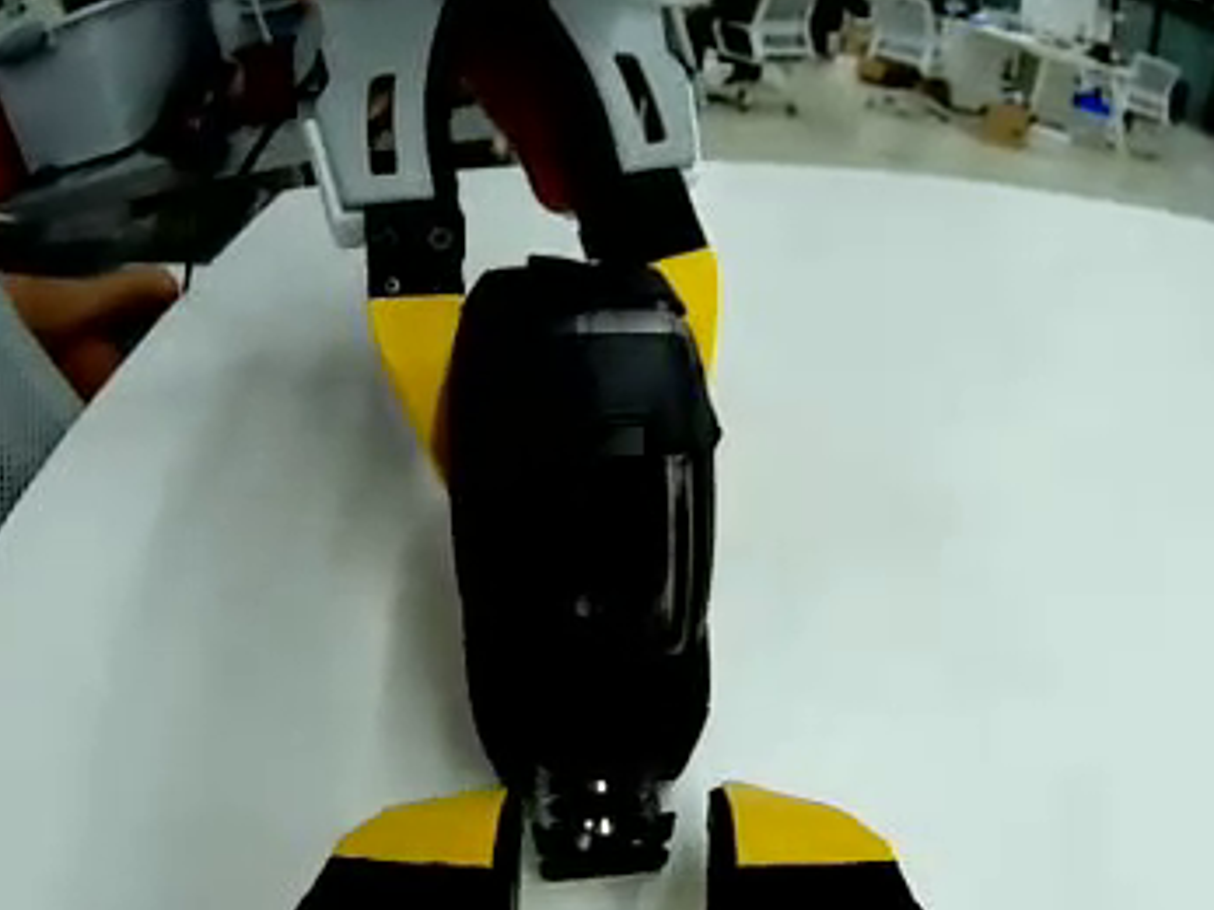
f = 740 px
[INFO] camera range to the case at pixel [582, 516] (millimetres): 114
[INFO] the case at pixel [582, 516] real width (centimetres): 4
